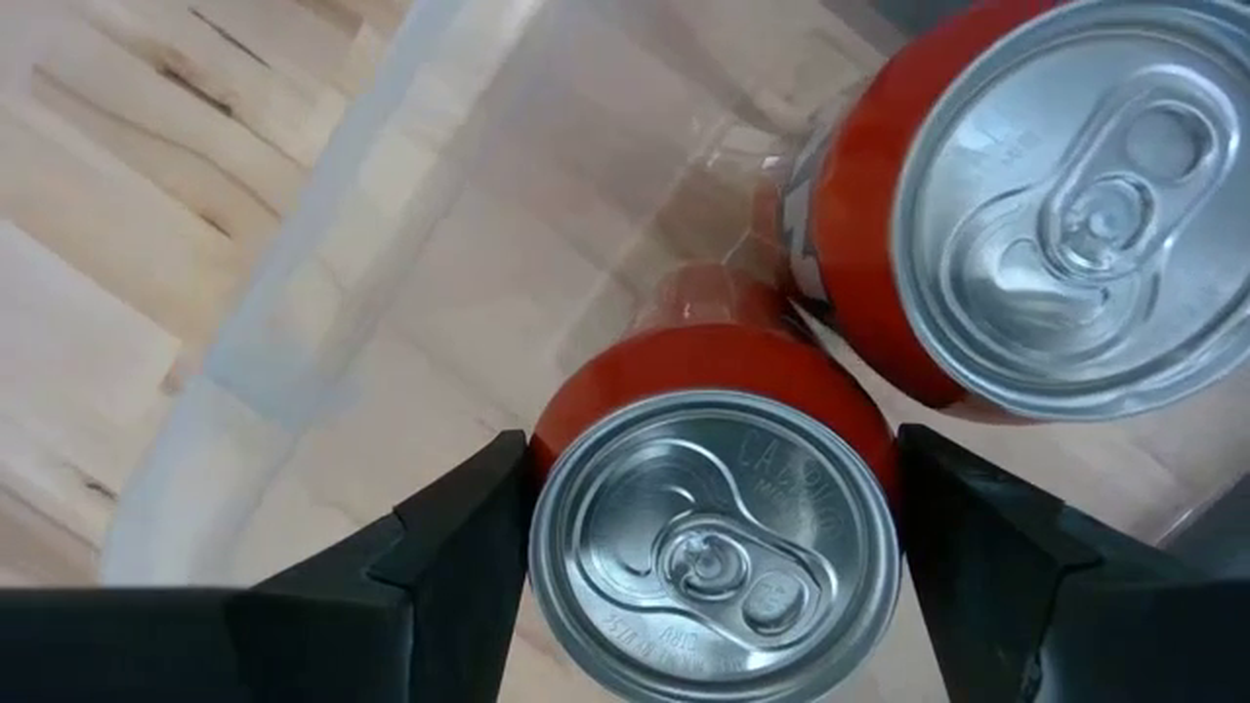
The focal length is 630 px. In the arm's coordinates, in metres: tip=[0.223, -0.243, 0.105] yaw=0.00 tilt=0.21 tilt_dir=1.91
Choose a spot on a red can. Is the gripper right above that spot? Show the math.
Red can: at (713, 338)
Spot straight below the gripper: (695, 465)
Offset right in the picture ≈ 0.002 m
Offset up in the picture ≈ 0.023 m
Picture right, in the arm's axes = (cos(yaw), sin(yaw)) = (cos(0.00), sin(0.00)) = (1.000, 0.000)
Picture up, in the arm's axes = (-sin(yaw), cos(yaw)) = (0.000, 1.000)
Move = offset right · picture right + offset up · picture up = 0.002 · (1.000, 0.000) + 0.023 · (0.000, 1.000) = (0.002, 0.023) m
Target = tip + move = (0.223, -0.243) + (0.002, 0.023) = (0.225, -0.220) m
Length of the move = √(0.002² + 0.023²) = 0.023 m
Lined up (within 0.02 m)? 0.023 ≥ 0.02, so no
